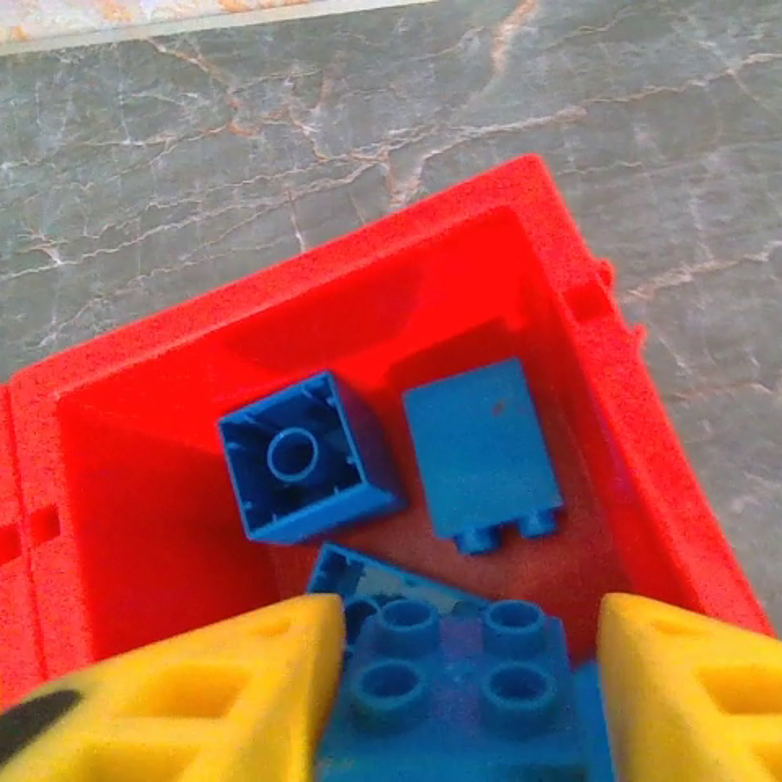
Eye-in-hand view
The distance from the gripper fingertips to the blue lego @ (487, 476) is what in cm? 6.3
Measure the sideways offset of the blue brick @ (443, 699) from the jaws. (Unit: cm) left: 0.4
